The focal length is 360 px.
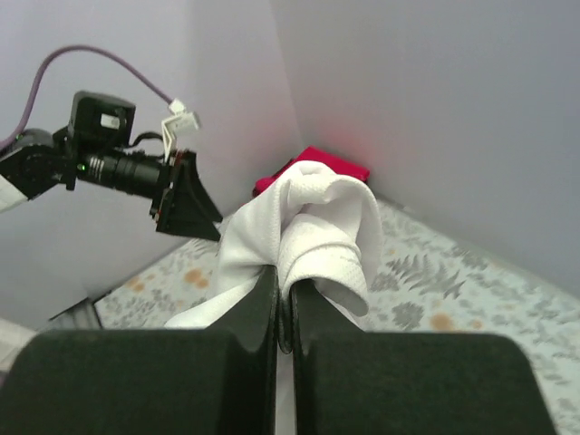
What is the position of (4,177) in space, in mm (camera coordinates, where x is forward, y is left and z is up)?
(402, 326, 51)

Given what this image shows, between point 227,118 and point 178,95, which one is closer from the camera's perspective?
point 178,95

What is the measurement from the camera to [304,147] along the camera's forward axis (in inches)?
44.18

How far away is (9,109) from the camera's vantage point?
633 mm

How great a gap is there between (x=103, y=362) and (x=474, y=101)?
684mm

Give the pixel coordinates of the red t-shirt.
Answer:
[333, 162]

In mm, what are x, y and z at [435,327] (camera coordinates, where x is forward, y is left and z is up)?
(639, -262, -192)

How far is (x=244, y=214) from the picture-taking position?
0.472 feet

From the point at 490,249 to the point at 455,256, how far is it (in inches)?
2.96

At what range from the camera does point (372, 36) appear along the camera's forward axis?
27.01 inches

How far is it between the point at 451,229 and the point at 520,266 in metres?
0.155

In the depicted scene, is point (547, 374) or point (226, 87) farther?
point (226, 87)

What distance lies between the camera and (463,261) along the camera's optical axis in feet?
2.382

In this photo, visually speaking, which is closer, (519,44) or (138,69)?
(519,44)

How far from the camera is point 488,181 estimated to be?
655 millimetres

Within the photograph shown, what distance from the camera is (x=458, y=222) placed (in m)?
0.771

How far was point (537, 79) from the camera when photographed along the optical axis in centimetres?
50.0

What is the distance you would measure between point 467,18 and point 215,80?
1.812ft
